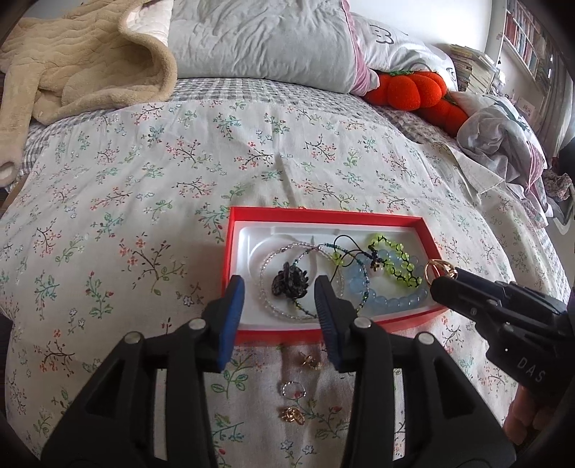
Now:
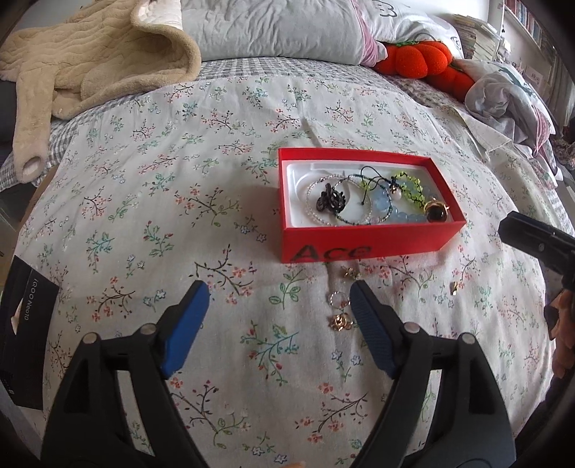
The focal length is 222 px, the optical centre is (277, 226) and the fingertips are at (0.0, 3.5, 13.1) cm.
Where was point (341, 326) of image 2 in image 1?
[293, 418]
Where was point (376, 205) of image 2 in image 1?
[349, 285]
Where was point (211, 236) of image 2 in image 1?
[150, 306]
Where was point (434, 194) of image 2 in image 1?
[422, 266]
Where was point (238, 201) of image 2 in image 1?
[183, 264]
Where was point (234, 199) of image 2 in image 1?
[179, 261]
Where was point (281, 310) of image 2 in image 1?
[224, 400]
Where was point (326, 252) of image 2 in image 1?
[279, 342]
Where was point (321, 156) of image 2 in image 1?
[285, 217]
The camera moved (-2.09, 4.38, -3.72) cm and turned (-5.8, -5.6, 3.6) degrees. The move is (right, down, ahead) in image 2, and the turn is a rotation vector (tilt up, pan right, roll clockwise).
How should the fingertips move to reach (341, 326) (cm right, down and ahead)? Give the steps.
Match in image 1: (293, 418)
Lens distortion: too large to triangulate
Estimated depth ≈ 16.5 cm
Right of the camera ≈ 5.3 cm
Down from the camera ≈ 8.2 cm
Offset = (right, down, depth) − fingertips = (5.3, 8.2, 16.5) − (0.0, 3.5, 13.1) = (5.3, 4.7, 3.4) cm
Between the fingers? no
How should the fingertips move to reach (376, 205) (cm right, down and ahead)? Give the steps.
Match in image 1: (349, 285)
Lens distortion: too large to triangulate
Estimated depth ≈ 18.5 cm
Right of the camera ≈ 8.9 cm
Down from the camera ≈ -2.0 cm
Offset = (right, down, depth) − fingertips = (8.9, -2.0, 18.5) − (0.0, 3.5, 13.1) = (8.9, -5.5, 5.4) cm
Between the fingers? no
